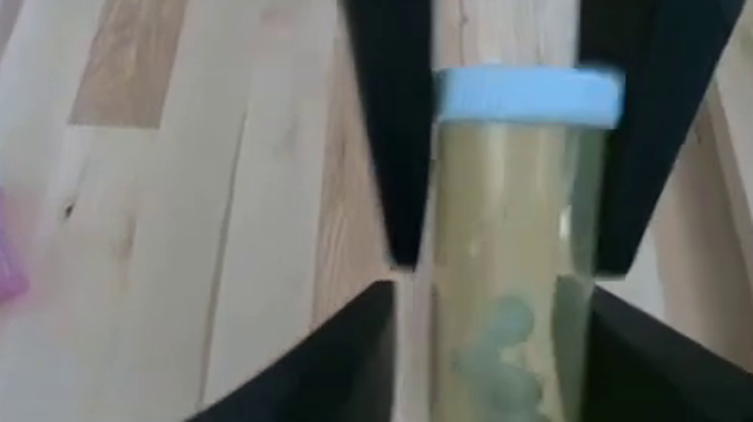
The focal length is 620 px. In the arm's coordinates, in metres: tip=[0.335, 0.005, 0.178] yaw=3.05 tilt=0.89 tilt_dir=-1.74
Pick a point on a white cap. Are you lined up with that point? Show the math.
White cap: at (567, 95)
Going straight down, the gripper lands at: (481, 306)
Gap right in the picture ≈ 0.003 m
Gap up in the picture ≈ 0.009 m
Picture right, in the arm's axes = (cos(yaw), sin(yaw)) = (cos(3.05), sin(3.05)) = (-0.996, 0.091)
Picture up, in the arm's axes = (-sin(yaw), cos(yaw)) = (-0.091, -0.996)
Move = gap right × picture right + gap up × picture up = 0.003 × (-0.996, 0.091) + 0.009 × (-0.091, -0.996) = (-0.004, -0.009) m
Goal = tip + move = (0.335, 0.005) + (-0.004, -0.009) = (0.331, -0.004) m
Distance to move = √((-0.004)² + (-0.009)²) = 0.010 m
Lined up (within 0.02 m)? 0.010 < 0.02, so yes
